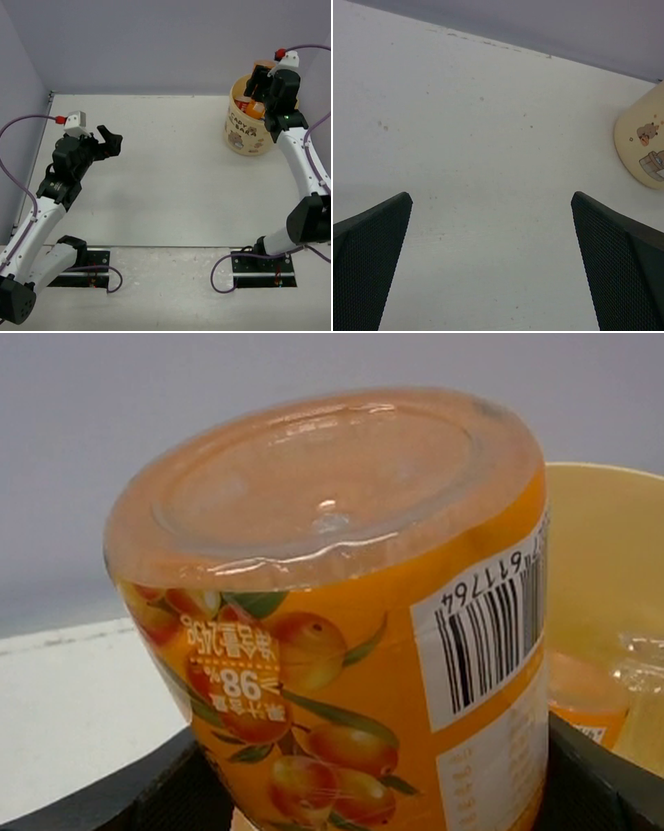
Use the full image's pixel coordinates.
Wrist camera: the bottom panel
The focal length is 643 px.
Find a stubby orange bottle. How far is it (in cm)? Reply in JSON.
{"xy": [344, 632], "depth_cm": 7.8}
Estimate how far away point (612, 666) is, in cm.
30.0
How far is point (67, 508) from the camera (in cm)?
48.5
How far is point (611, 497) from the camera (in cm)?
27.2
